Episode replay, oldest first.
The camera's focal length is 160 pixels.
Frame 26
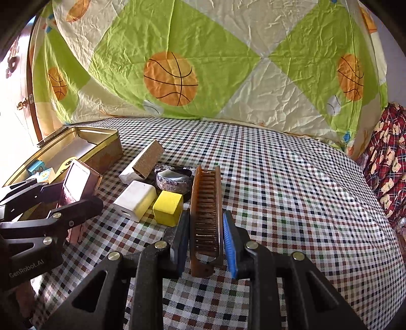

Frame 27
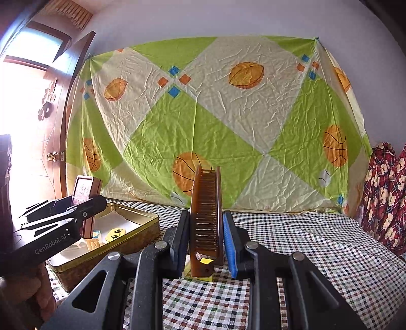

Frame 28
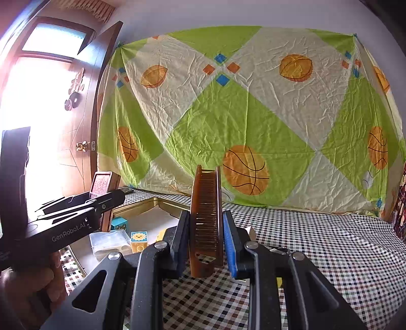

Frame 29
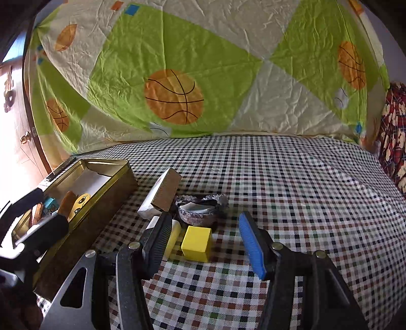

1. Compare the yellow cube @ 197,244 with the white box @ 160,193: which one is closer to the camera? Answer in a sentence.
The yellow cube is nearer the lens.
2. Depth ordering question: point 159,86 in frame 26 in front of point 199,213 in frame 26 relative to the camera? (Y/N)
N
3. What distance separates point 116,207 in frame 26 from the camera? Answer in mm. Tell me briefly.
Looks like 164mm.
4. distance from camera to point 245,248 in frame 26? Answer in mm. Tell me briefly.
About 76mm from the camera.
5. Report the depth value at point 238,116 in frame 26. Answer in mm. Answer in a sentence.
Point 238,116 in frame 26 sits about 401mm away.
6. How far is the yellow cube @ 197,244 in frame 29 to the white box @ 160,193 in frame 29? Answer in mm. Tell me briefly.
Roughly 84mm in a straight line.
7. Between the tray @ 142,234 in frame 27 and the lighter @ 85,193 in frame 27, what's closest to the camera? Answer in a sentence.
The lighter is nearer.
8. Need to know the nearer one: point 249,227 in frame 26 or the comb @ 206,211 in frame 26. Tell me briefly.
The comb @ 206,211 in frame 26, by the look of it.
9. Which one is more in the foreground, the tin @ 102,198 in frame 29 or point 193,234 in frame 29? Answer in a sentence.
Pretty sure it's point 193,234 in frame 29.
